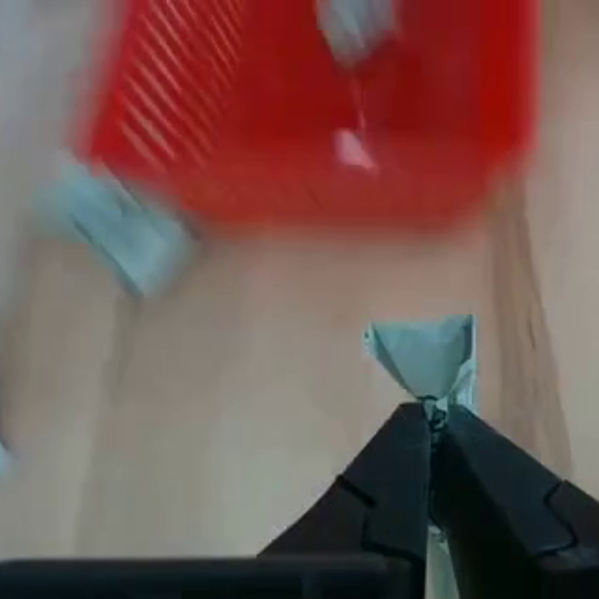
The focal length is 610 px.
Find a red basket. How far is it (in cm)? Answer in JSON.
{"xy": [264, 133], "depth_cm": 21.1}
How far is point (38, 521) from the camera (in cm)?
18.0
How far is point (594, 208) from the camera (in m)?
0.193
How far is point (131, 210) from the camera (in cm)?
20.1
